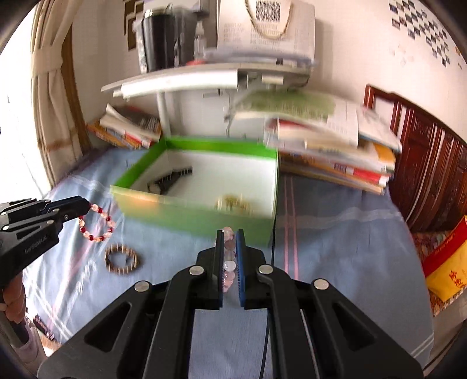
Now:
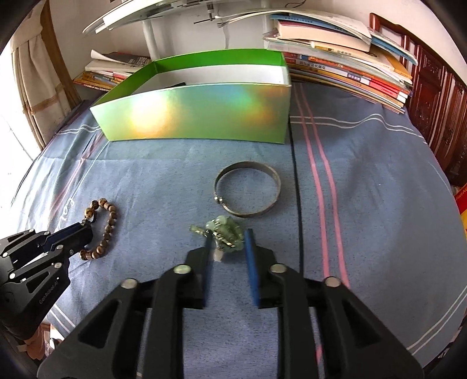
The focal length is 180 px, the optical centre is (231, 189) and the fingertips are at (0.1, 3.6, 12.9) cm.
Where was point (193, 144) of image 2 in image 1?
[198, 239]
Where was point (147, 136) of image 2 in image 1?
[160, 224]
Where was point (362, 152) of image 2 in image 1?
[328, 254]
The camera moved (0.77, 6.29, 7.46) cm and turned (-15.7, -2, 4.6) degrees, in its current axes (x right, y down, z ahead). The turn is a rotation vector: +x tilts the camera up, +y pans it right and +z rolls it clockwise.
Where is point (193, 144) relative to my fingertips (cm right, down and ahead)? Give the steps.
Same point in image 1: (198, 239)
Lens distortion: too large to triangulate
Depth ≈ 21.1 cm
Right of the camera ≈ -4.6 cm
Down from the camera ≈ -5.5 cm
From the fingertips = (right, down, depth) − fingertips = (-4.6, -5.5, 21.1) − (0.1, 3.6, 12.9) = (-4.7, -9.1, 8.2) cm
Between the fingers? no
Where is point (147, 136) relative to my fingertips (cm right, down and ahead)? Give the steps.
Same point in image 1: (160, 224)
Lens distortion: too large to triangulate
Depth ≈ 22.3 cm
Right of the camera ≈ -11.6 cm
Down from the camera ≈ -7.3 cm
From the fingertips = (right, down, depth) − fingertips = (-11.6, -7.3, 22.3) − (0.1, 3.6, 12.9) = (-11.7, -10.9, 9.4) cm
Between the fingers? no
